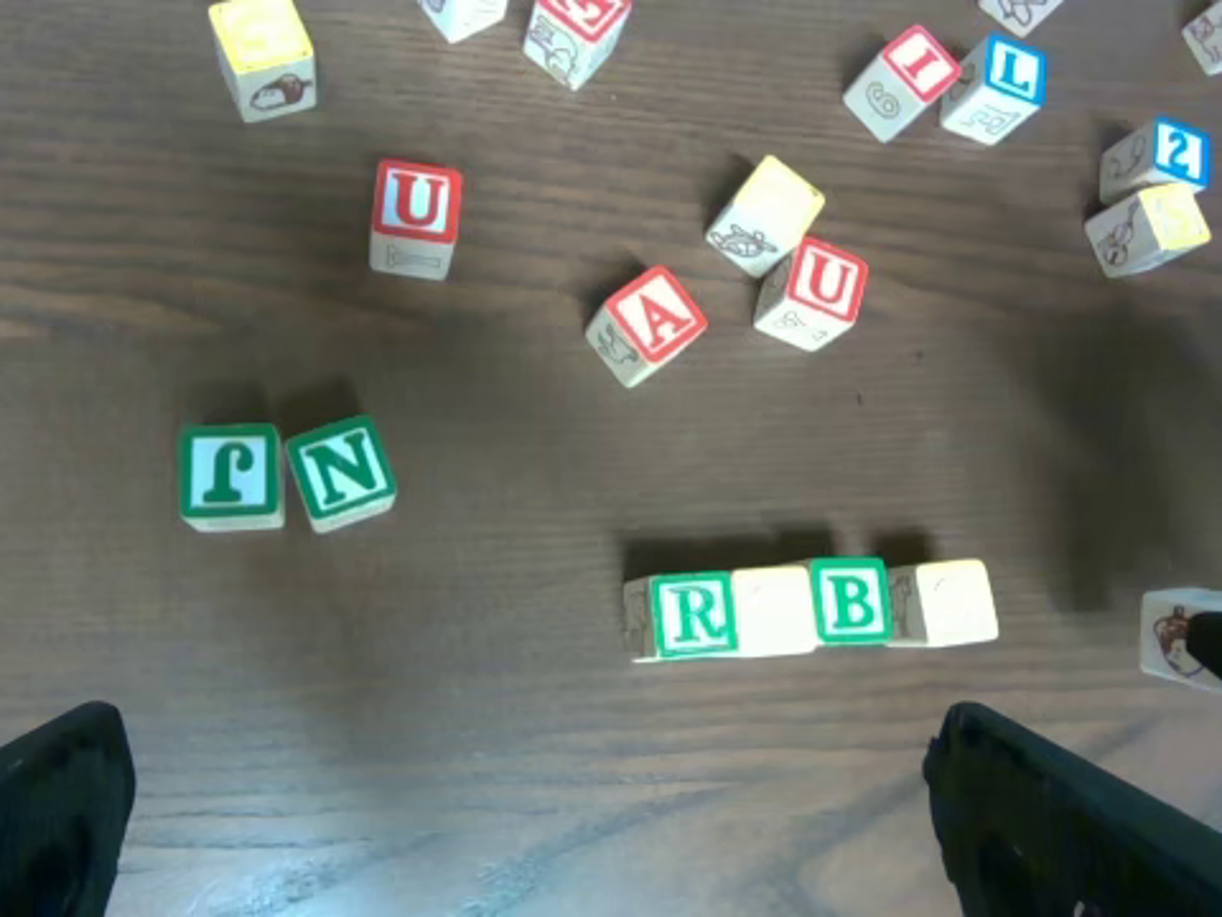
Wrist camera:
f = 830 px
<question>Taking horizontal pixel position as a number rising toward the right, does the yellow block @ 1174,217 score lower than the green cube @ 230,480?</question>
<answer>No.</answer>
<question>Hit the green cube @ 230,480 sideways toward the farthest side edge of the frame. Which way is that, right or left?</question>
<answer>Right.</answer>
